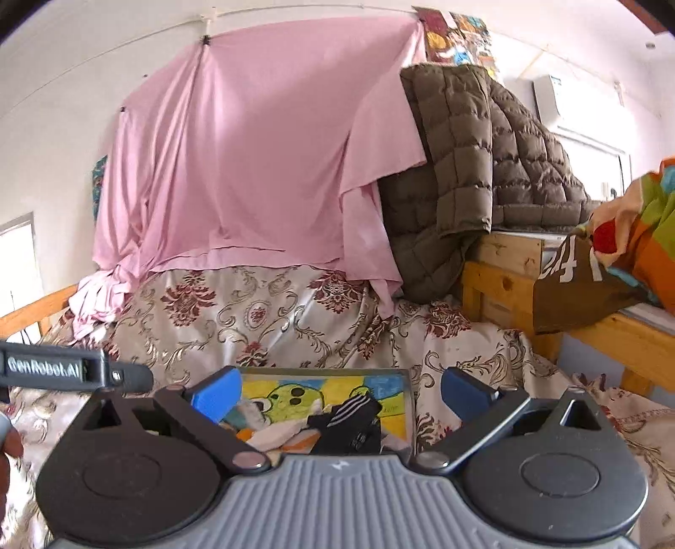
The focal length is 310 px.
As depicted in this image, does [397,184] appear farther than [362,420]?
Yes

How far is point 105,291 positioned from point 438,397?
931mm

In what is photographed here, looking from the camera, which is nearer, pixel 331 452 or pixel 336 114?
pixel 331 452

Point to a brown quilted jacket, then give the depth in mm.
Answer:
[484, 160], 558 mm

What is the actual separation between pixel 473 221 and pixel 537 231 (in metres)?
0.169

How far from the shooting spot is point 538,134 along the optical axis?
0.648 metres

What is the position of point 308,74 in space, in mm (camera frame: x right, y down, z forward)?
(-124, -825, 967)

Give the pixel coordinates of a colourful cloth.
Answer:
(633, 245)

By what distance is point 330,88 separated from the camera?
975 millimetres

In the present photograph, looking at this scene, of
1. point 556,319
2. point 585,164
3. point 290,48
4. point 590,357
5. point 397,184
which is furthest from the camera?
point 585,164

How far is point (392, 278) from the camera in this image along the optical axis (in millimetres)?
754

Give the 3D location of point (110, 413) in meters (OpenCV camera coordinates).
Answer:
(-0.067, 0.035, 0.067)

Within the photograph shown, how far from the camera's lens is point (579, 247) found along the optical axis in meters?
0.334

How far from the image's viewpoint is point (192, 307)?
68.0cm

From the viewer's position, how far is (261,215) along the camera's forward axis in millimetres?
1007

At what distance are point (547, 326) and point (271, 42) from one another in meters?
1.319

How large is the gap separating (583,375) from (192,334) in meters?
0.719

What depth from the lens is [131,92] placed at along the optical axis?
2.987ft

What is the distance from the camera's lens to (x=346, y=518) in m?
0.041
